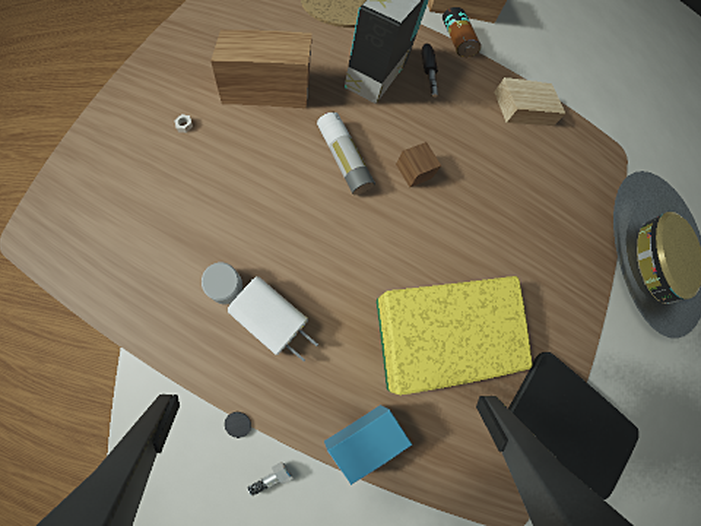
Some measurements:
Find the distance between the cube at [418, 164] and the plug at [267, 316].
15.0 cm
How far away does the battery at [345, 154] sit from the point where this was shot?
27.4 cm
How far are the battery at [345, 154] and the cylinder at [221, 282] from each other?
12.6 cm
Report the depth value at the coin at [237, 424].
23.3 cm
